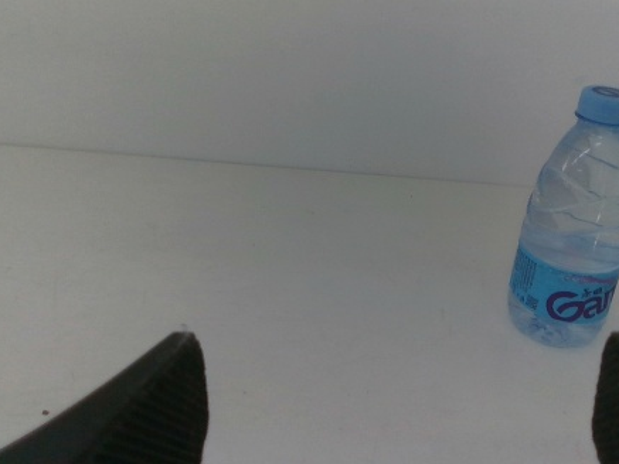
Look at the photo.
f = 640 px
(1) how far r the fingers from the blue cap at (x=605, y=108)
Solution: Around 27.0cm to the blue cap at (x=605, y=108).
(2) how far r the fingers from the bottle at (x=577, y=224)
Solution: Around 28.1cm to the bottle at (x=577, y=224).
